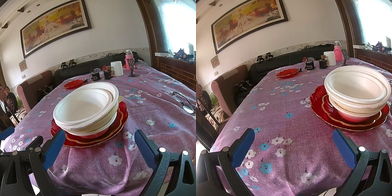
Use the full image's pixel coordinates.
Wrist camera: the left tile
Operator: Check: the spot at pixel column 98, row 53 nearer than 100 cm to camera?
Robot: no
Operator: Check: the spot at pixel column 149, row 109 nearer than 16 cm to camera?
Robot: no
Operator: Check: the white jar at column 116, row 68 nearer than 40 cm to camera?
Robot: no
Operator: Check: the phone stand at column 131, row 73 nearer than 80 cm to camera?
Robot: yes
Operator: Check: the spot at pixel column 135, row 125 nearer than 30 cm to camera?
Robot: yes
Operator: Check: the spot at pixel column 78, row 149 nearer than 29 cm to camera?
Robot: yes
